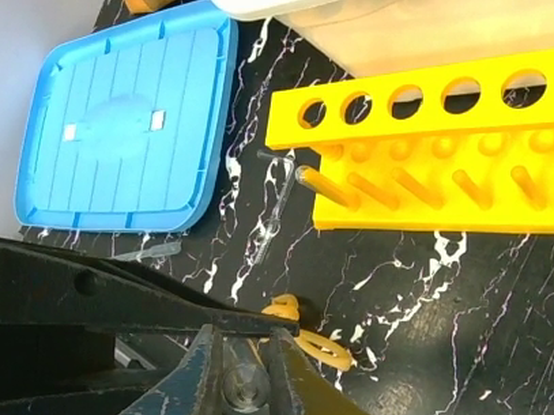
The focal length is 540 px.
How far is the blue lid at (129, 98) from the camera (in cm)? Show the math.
Real size ~ 24.3 cm
Opposite edges: (108, 231), (143, 18)
Size in the image = sqrt((143 - 108)**2 + (231 - 18)**2) = 216 px
Distance = focal length * real size / size in the image = 540 * 24.3 / 216 = 60.8 cm
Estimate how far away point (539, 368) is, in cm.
32.9
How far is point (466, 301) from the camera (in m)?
0.36
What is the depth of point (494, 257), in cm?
35.4
